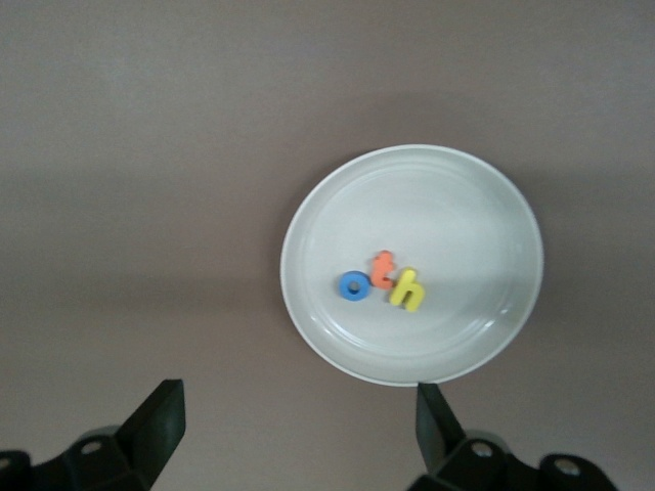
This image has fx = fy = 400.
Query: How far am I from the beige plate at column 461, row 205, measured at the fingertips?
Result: approx 0.20 m
